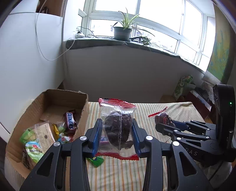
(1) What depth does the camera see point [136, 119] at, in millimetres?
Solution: Roughly 277 mm.
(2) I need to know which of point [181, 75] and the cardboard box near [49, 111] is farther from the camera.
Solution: Point [181, 75].
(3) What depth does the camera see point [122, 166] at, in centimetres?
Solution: It's about 16.1 cm away.
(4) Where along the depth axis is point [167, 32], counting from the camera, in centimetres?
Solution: The camera is 105.7 cm from point [167, 32].
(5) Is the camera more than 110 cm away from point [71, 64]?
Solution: no
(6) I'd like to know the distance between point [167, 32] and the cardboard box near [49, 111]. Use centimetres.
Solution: About 180.7 cm.
